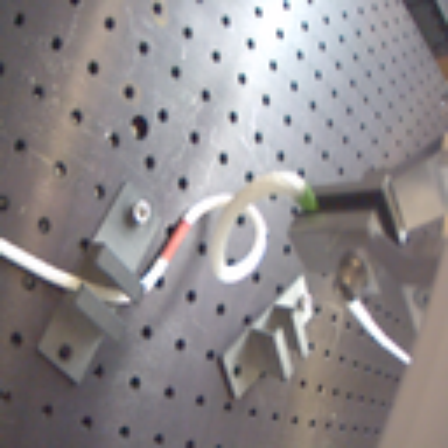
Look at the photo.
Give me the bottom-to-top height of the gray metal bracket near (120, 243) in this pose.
It stands 2.9 cm high.
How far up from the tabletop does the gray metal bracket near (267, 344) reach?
Its top is 2.9 cm up.
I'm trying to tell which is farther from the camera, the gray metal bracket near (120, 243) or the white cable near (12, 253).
The gray metal bracket is more distant.
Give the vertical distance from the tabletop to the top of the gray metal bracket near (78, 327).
It reaches 2.9 cm.
